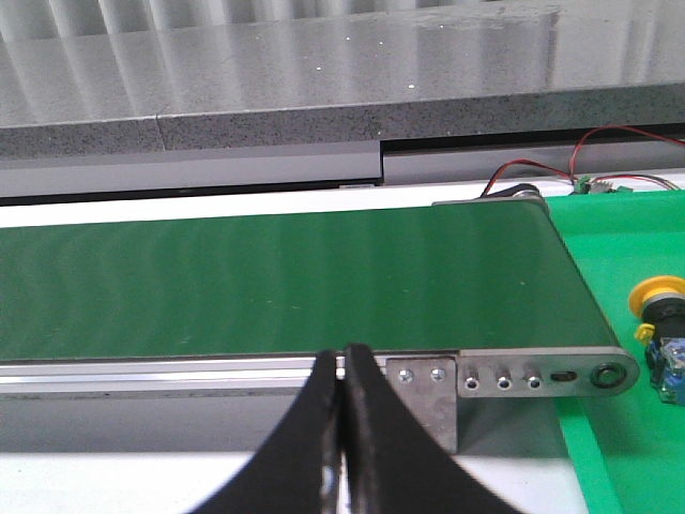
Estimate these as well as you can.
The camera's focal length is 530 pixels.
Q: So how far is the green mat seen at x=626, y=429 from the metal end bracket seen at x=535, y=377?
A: The distance from the green mat seen at x=626, y=429 to the metal end bracket seen at x=535, y=377 is 0.083 m.
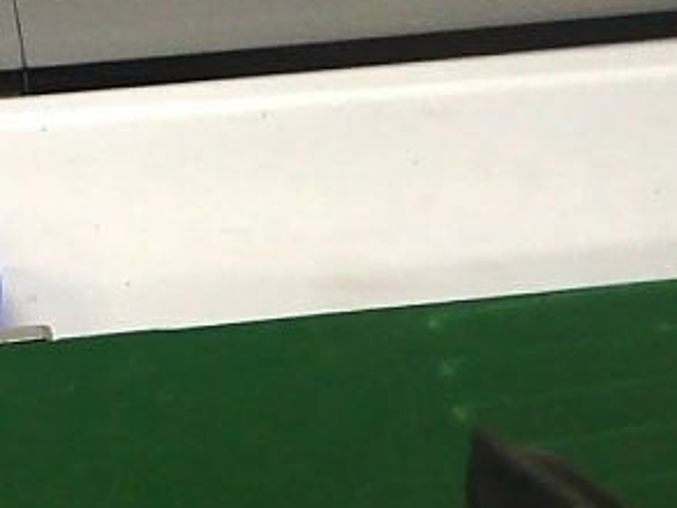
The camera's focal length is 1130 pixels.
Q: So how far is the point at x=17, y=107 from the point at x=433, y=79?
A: The distance from the point at x=17, y=107 to the point at x=433, y=79 is 0.184 m.
